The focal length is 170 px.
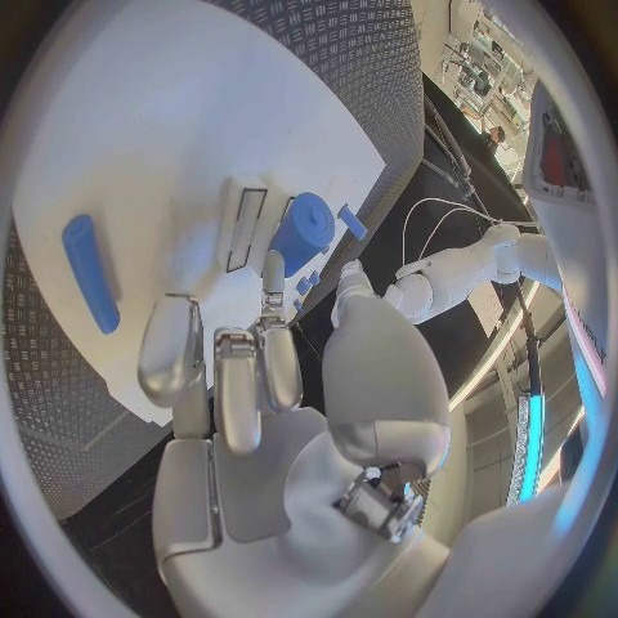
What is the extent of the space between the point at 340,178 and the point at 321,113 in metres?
0.084

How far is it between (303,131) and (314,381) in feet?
3.449

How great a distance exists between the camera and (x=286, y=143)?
95 millimetres

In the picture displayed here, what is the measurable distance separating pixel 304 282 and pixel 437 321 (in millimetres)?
985

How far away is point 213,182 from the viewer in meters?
0.078

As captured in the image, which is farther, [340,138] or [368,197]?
[368,197]

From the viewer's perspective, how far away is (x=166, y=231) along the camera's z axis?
0.072 metres

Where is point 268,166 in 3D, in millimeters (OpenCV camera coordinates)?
(-23, -74, 98)

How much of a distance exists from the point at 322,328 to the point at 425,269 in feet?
2.768

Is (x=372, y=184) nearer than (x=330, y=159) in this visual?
No

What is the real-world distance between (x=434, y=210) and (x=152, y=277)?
91.6cm

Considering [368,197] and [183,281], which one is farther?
[368,197]

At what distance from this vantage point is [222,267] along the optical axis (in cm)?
11.8

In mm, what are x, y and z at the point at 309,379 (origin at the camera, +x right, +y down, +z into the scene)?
(40, 351, 1047)

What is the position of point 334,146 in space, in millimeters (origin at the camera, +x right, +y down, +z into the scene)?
(28, -116, 129)

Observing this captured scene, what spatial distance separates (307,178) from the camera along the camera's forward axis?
0.134 meters

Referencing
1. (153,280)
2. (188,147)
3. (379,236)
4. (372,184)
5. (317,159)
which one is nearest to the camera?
(188,147)

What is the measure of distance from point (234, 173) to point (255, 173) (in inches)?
0.59

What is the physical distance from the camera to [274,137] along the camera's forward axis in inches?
3.37

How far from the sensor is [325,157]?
132mm

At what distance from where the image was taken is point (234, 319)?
0.203m

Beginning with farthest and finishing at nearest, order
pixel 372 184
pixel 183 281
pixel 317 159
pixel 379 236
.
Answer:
1. pixel 379 236
2. pixel 372 184
3. pixel 317 159
4. pixel 183 281

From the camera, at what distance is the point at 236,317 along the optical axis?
0.201m
